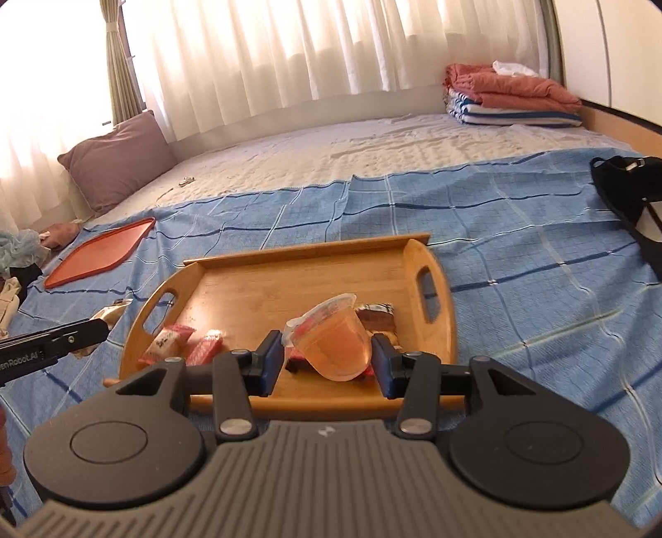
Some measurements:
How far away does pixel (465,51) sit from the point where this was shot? Around 114.1 cm.
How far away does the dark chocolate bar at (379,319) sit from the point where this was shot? Around 29.3 cm.
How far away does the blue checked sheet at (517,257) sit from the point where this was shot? Around 34.5 cm.
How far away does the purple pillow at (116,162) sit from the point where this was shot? Around 118.8 cm.
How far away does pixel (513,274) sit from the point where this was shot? Around 32.5 cm.
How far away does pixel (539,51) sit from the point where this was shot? Around 100.4 cm.
